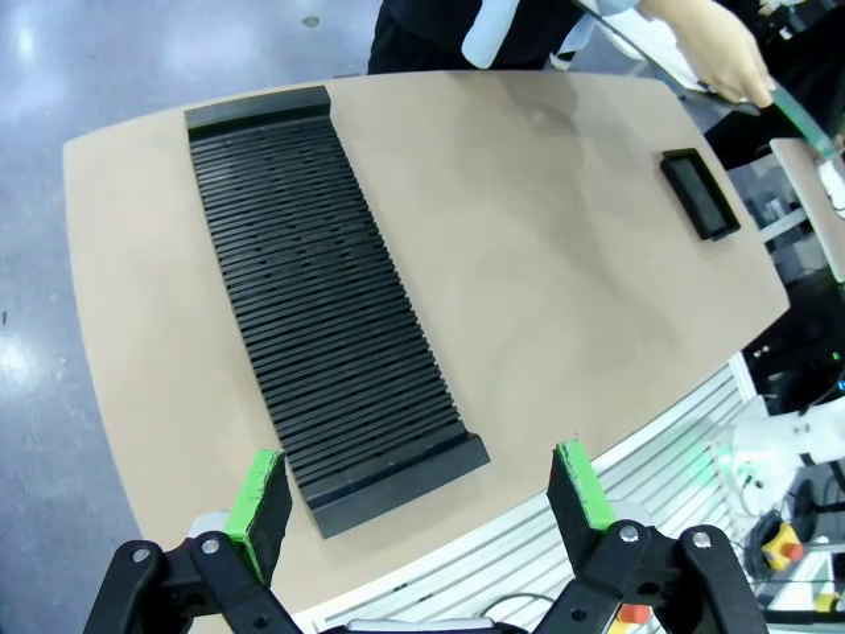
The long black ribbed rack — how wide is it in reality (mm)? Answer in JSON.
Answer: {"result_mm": 176}
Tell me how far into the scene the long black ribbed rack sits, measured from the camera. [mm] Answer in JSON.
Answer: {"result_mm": 450}
